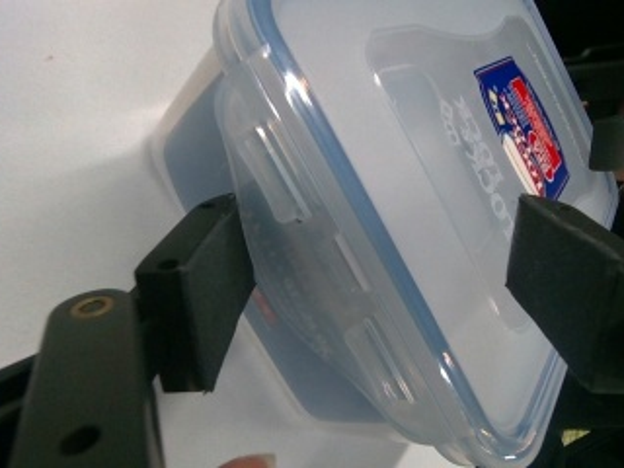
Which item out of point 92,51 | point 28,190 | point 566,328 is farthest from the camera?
point 92,51

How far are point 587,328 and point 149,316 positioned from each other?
0.078 metres

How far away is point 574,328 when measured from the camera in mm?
80

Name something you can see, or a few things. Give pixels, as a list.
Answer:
- container (398, 147)

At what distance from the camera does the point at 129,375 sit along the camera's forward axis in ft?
0.179

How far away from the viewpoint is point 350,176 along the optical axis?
8.1cm

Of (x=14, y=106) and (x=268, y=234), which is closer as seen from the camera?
(x=268, y=234)

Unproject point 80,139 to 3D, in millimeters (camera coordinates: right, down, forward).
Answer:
(-62, -26, 121)

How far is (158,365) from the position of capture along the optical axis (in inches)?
2.74

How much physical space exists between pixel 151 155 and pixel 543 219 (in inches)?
4.31

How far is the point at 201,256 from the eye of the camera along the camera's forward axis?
73 millimetres

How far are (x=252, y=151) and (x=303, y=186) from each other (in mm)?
13

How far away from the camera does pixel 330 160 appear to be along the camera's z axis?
0.261 feet

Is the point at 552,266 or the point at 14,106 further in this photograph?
the point at 14,106

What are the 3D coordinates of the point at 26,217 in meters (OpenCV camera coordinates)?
(-0.067, -0.004, 0.107)

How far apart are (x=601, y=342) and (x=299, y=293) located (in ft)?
0.204

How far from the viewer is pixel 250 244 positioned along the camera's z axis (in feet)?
0.313

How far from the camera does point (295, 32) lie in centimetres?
8.6
